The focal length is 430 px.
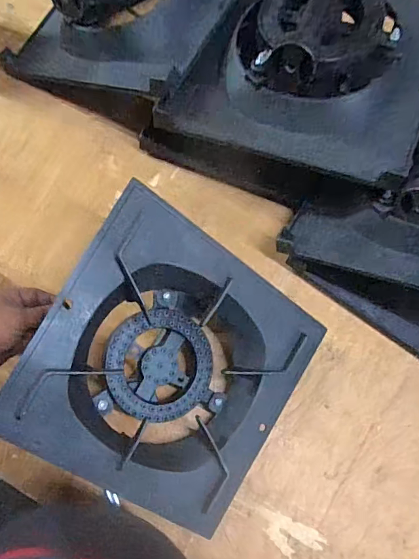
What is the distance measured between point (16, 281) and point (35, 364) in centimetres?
20.5

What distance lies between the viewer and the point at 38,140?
64.9 centimetres

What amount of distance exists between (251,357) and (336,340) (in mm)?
148

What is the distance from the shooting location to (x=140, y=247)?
1.498 feet

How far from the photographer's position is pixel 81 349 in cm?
43.3

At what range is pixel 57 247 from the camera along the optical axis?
1.959 feet

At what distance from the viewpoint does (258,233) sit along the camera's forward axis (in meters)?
0.64

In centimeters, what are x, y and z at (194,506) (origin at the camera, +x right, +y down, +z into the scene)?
(-1.6, 26.3, 45.9)

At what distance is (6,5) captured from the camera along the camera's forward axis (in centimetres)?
71.6

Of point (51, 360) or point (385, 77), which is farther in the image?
point (385, 77)

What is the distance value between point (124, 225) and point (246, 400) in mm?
247

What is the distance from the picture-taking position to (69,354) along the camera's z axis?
42.1 cm

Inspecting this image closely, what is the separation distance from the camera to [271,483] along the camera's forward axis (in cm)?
52.0

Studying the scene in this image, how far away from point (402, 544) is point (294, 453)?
0.17 m

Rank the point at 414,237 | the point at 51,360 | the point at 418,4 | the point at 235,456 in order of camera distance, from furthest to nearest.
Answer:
1. the point at 418,4
2. the point at 414,237
3. the point at 235,456
4. the point at 51,360

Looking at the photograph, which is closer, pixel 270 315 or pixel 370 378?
pixel 270 315

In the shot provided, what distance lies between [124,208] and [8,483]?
36.0cm

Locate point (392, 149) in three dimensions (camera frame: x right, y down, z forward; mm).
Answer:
(192, -131, 526)

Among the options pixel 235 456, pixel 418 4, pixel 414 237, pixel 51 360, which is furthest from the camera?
pixel 418 4

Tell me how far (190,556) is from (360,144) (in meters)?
0.51

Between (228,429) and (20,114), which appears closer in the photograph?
(228,429)

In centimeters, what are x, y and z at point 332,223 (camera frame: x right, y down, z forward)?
(15.3, -6.4, 59.6)

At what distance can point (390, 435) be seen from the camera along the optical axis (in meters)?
0.56
